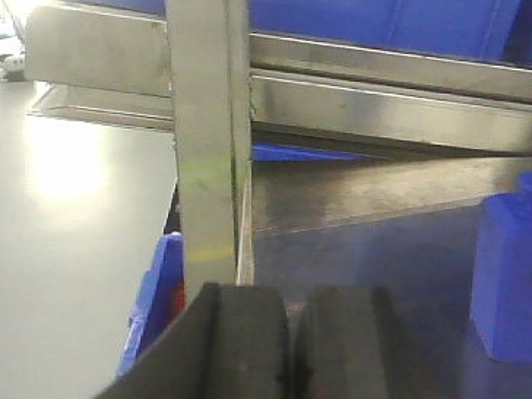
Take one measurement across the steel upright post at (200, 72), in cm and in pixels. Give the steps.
Real span: about 6.1 cm
Edge pixels: (171, 74), (249, 71)
Span in the image = sqrt((249 - 171)^2 + (74 - 71)^2) = 78 px
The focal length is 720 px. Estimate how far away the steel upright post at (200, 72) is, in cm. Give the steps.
Distance from the camera = focal length * real span / span in the image = 720 * 6.1 / 78 = 56.3 cm
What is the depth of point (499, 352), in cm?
34.1
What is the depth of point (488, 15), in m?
0.709
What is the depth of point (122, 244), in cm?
201.6
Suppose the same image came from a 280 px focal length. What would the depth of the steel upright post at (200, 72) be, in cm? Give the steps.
Distance from the camera = focal length * real span / span in the image = 280 * 6.1 / 78 = 21.9 cm
